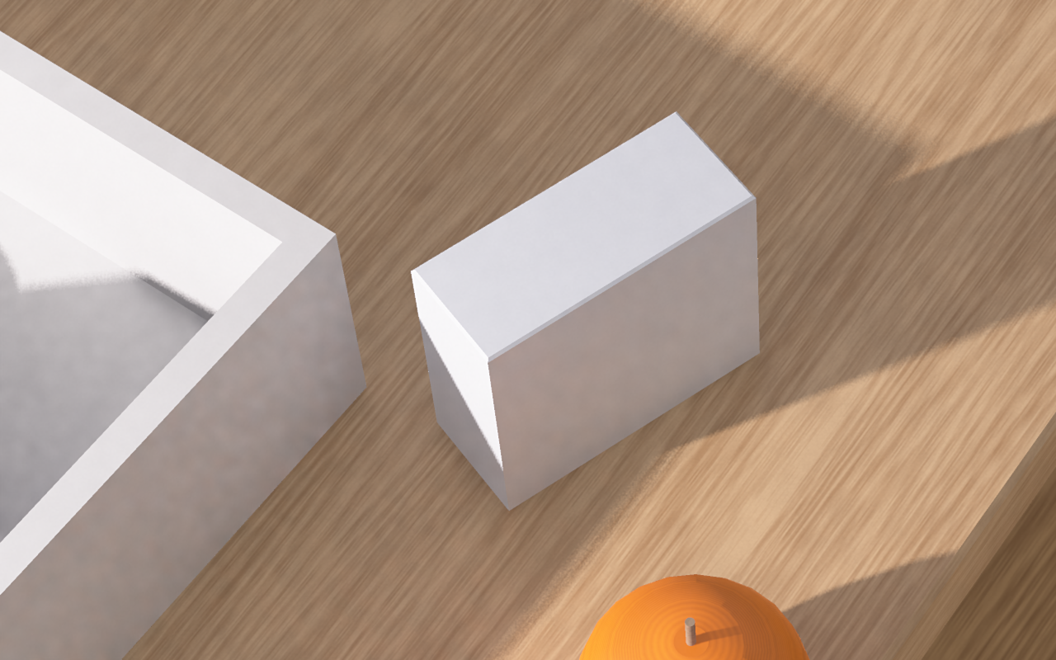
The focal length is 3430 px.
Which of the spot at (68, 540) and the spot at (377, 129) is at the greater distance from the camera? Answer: the spot at (377, 129)
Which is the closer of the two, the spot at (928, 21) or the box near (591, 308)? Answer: the box near (591, 308)
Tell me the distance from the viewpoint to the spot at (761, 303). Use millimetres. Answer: about 967 millimetres
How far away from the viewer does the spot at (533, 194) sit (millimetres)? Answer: about 993 millimetres
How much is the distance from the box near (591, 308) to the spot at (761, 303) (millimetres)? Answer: about 97 millimetres
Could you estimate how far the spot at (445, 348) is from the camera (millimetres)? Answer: about 901 millimetres
